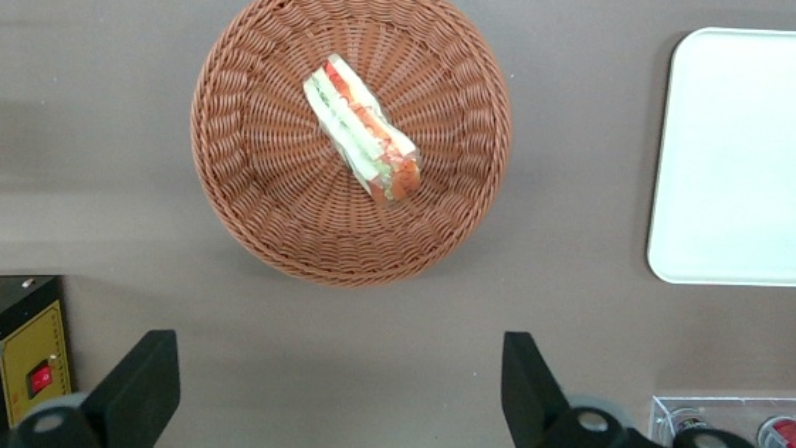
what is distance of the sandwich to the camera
approximately 45.6 centimetres
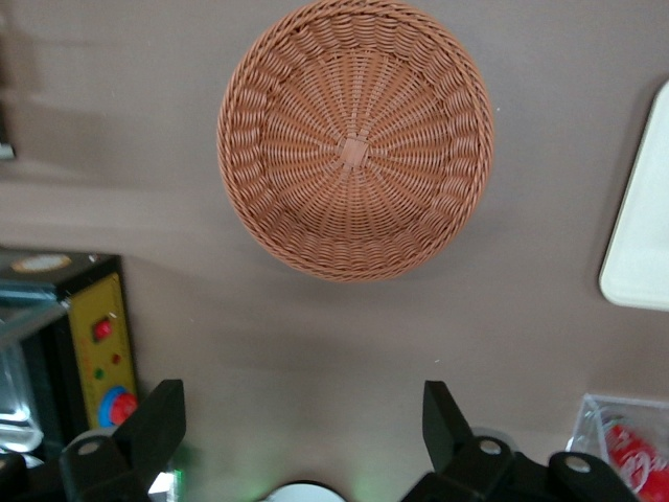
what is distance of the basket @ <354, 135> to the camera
approximately 46.4 centimetres
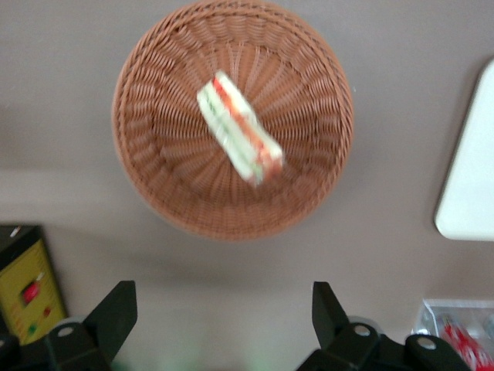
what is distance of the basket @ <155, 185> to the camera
approximately 40.6 centimetres
